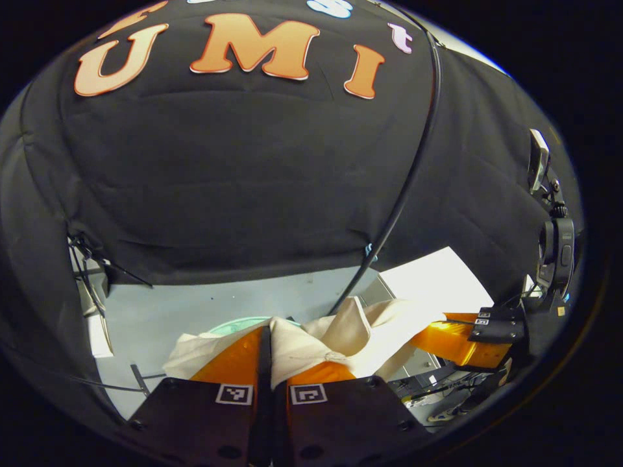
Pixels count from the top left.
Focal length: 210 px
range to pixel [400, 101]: 23.4 inches
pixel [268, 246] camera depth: 38.7 inches
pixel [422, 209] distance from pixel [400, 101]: 21.7 inches
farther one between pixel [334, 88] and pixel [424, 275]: Pixel [424, 275]
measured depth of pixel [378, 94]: 22.3 inches
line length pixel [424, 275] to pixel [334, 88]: 30.9 inches
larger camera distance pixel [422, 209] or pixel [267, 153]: Pixel [422, 209]
